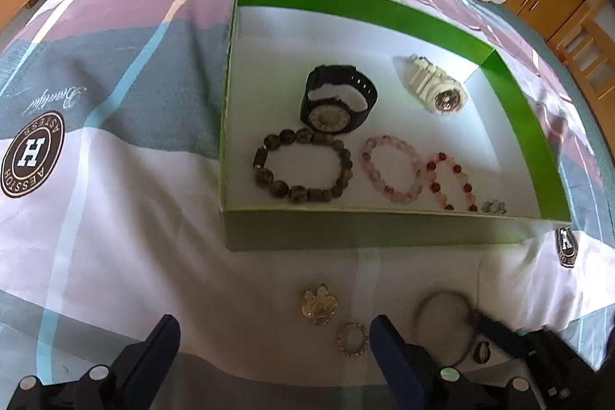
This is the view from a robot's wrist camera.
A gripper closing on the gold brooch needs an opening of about 2 centimetres.
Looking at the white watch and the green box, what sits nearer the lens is the green box.
